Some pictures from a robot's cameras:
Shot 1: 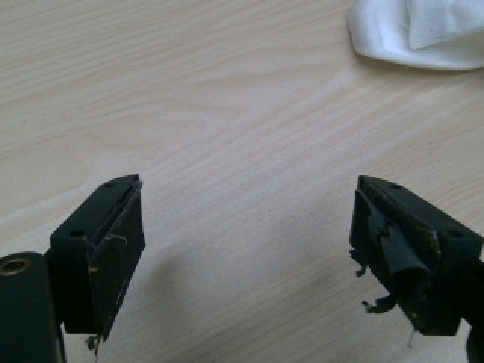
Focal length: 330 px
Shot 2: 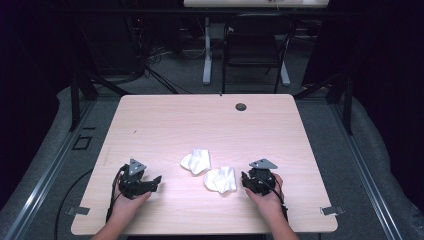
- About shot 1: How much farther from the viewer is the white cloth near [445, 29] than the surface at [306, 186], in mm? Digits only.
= 22
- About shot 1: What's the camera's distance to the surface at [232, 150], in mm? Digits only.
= 138
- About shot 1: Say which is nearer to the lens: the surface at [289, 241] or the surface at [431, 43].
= surface at [289, 241]
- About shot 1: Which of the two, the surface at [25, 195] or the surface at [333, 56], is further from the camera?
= surface at [333, 56]
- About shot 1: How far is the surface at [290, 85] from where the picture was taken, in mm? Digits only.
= 157
